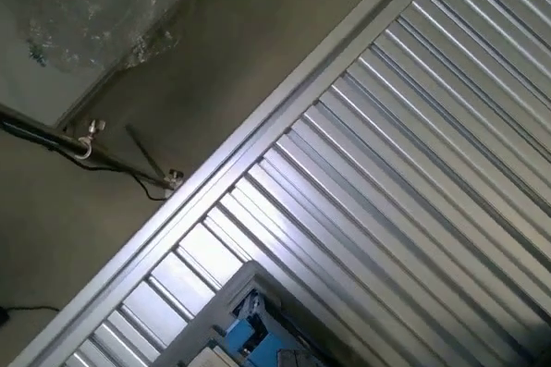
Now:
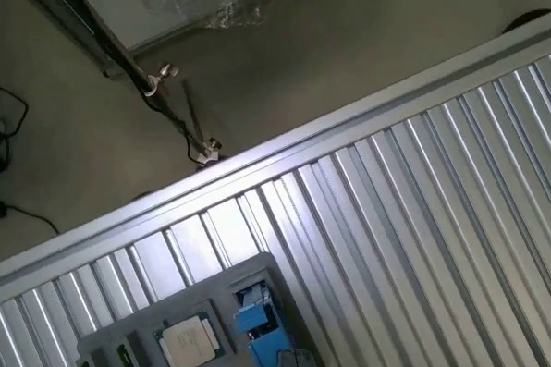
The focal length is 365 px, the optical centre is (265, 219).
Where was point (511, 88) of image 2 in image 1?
[416, 18]
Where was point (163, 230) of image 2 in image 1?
[145, 279]
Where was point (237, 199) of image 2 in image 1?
[202, 222]
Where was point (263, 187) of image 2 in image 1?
[222, 201]
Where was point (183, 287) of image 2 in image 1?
[185, 324]
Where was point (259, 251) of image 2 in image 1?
[243, 263]
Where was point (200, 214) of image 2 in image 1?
[174, 249]
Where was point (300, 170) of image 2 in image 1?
[251, 171]
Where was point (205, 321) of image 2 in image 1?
[217, 348]
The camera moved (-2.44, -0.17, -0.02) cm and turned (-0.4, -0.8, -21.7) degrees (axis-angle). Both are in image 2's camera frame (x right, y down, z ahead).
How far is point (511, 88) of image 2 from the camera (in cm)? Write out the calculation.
In image 1: (416, 18)
Lens distortion: small
Corrected for the turn = (416, 18) rotated by (0.4, 0.8, 21.7) degrees = (487, 85)
Parallax in x = 487 - 511 = -24 px
Pixels from centre = 487 - 265 = 222 px
Depth = (focal length × move right - pixels from centre × move ahead) / parallax = (365 × (-2.44) - 222 × (-0.02)) / (-24) = (-890.6 - (-4.44)) / (-24) = -886.16 / (-24) = 36.9 cm
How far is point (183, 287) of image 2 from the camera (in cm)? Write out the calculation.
In image 1: (185, 324)
Lens distortion: small
Corrected for the turn = (185, 324) rotated by (0.4, 0.8, 21.7) degrees = (158, 285)
Parallax in x = 158 - 183 = -25 px
Pixels from centre = 158 - 265 = -107 px
Depth = (focal length × move right - pixels from centre × move ahead) / parallax = (365 × (-2.44) - (-107) × (-0.02)) / (-25) = (-890.6 - 2.14) / (-25) = -892.74 / (-25) = 35.7 cm
